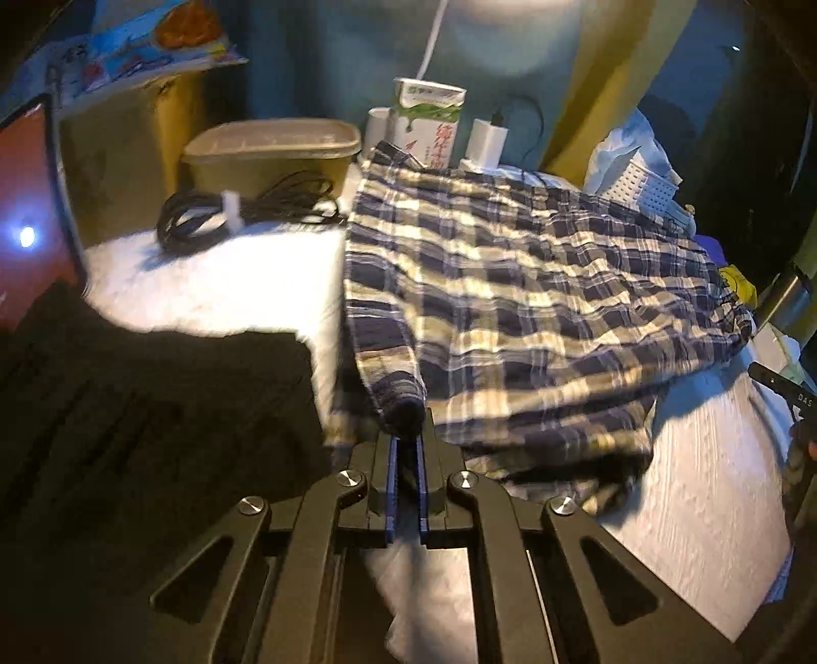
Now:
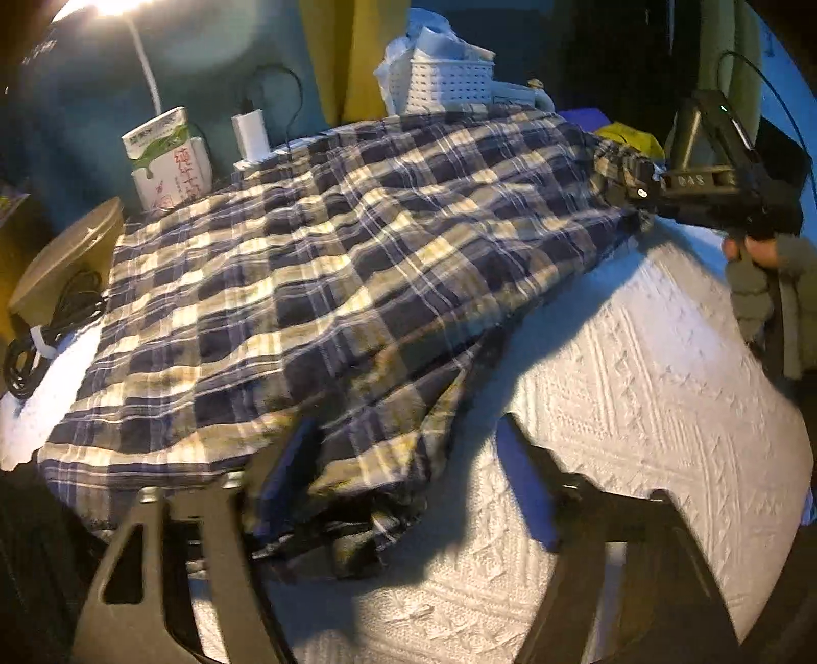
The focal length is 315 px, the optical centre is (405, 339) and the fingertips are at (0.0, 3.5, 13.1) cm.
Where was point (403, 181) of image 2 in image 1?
[614, 259]
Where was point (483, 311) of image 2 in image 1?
[670, 370]
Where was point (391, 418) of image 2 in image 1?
[635, 415]
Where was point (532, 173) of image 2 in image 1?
[685, 292]
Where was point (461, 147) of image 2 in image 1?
[651, 253]
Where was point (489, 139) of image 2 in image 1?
[668, 255]
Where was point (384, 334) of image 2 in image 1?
[635, 360]
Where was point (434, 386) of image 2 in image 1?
[646, 405]
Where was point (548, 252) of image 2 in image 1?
[696, 350]
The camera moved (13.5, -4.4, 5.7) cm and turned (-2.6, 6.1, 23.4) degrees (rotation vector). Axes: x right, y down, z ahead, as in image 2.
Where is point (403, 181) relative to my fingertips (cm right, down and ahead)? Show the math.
Match in image 1: (614, 259)
Lens distortion: too large to triangulate
Depth ≈ 20.3 cm
Right of the camera ≈ -0.2 cm
Down from the camera ≈ -11.2 cm
From the fingertips = (right, down, depth) − fingertips = (-0.2, -11.2, 20.3) − (0.0, 3.5, 13.1) = (-0.2, -14.7, 7.2) cm
Between the fingers? no
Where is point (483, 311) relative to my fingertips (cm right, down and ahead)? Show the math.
Match in image 1: (670, 370)
Lens distortion: too large to triangulate
Depth ≈ 13.2 cm
Right of the camera = (x − centre x) × depth ÷ focal length = (483 − 405) × 13.2 ÷ 315 = 3.3 cm
Down from the camera = (y − centre y) × depth ÷ focal length = (311 − 339) × 13.2 ÷ 315 = -1.2 cm
From the fingertips = (right, down, depth) − fingertips = (3.3, -1.2, 13.2) − (0.0, 3.5, 13.1) = (3.3, -4.7, 0.1) cm
Between the fingers? no
